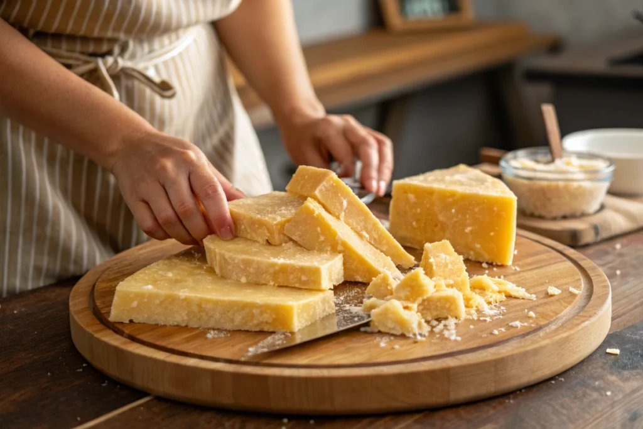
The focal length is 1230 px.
the block of cheese at pixel (x=213, y=299) max extent - 18.0 centimetres
the glass bowl at pixel (x=557, y=181) length estimate - 11.3 centimetres
nearer item, the wooden tray at pixel (x=355, y=350) vs the glass bowl at pixel (x=557, y=181) - the wooden tray
object length the wooden tray at pixel (x=355, y=350) - 40.5 centimetres
the knife at pixel (x=321, y=325) z-depth - 100.3 centimetres
